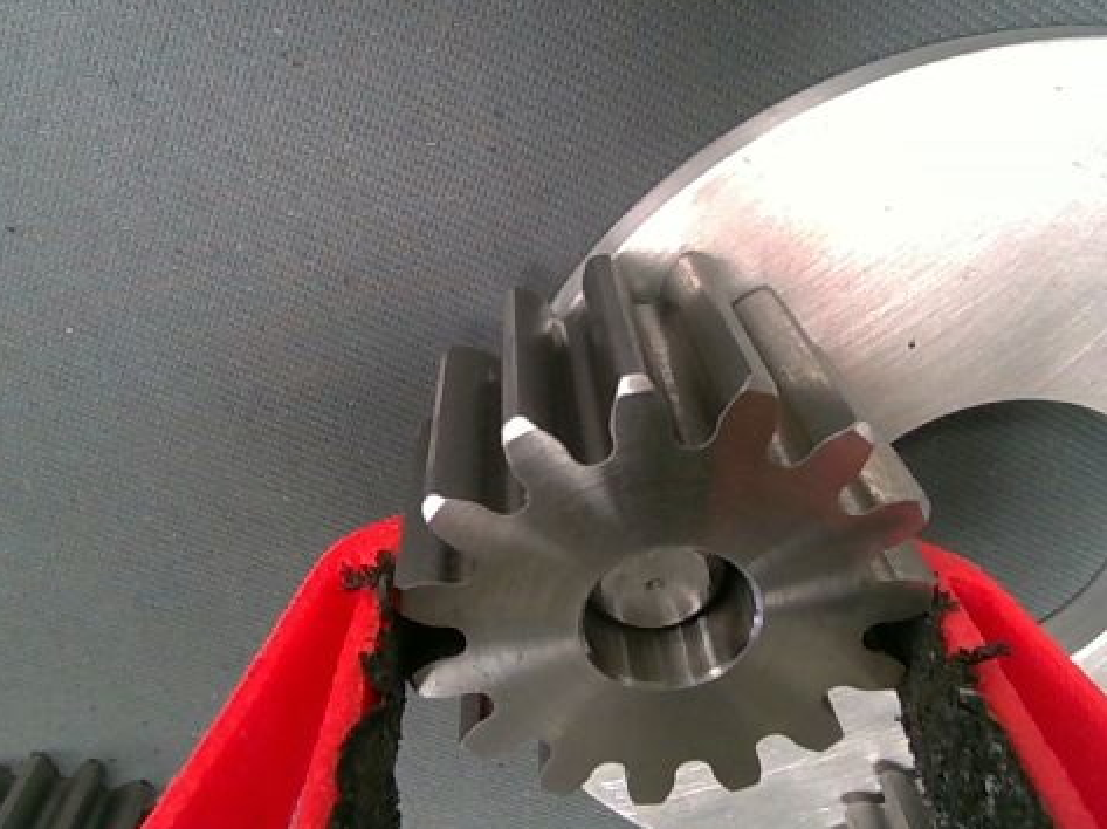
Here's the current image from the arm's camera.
### From this photo, how wide is the larger gear at (658, 528)?
4.4 cm

### Of the two, the round plate and the larger gear at (658, 528), which is closest to the camera?
The larger gear

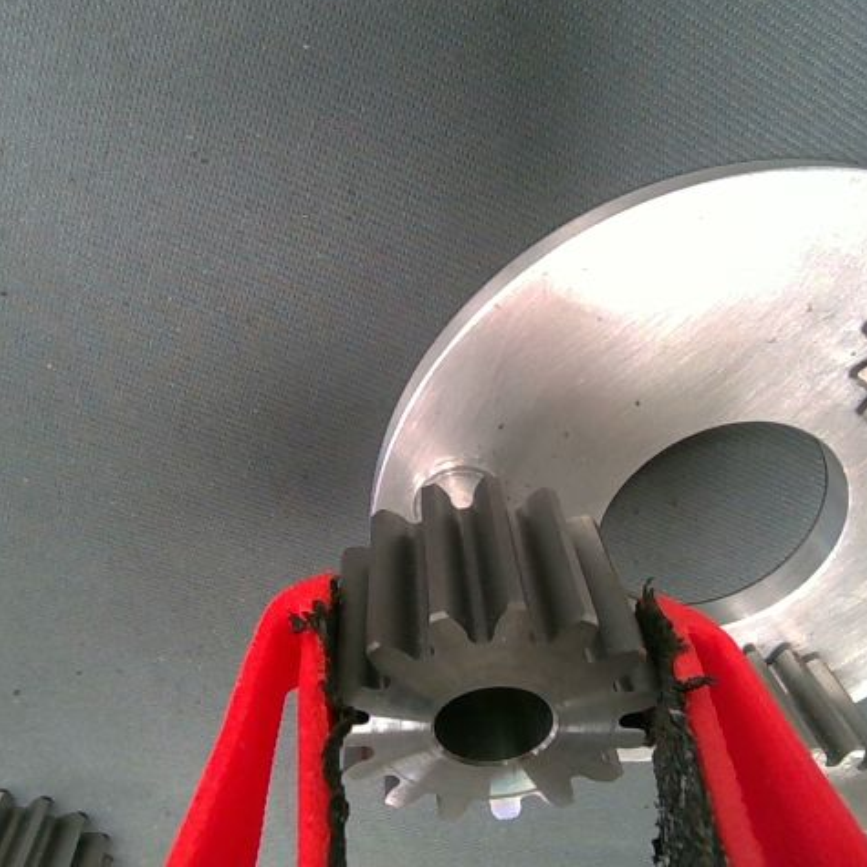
### From this photo, how wide is the gear at (491, 661)?
3.5 cm

### Of the two, the round plate and the gear at (491, 661), which is closest to the camera?
The gear

